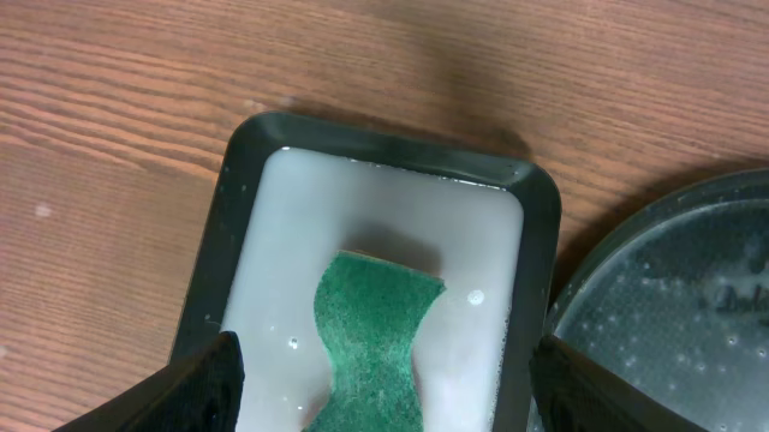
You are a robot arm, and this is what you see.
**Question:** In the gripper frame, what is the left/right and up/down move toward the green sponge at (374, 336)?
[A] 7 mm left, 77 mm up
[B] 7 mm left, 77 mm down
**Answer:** [B] 7 mm left, 77 mm down

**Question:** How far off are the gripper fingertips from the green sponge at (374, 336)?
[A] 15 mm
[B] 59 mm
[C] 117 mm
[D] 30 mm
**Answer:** [C] 117 mm

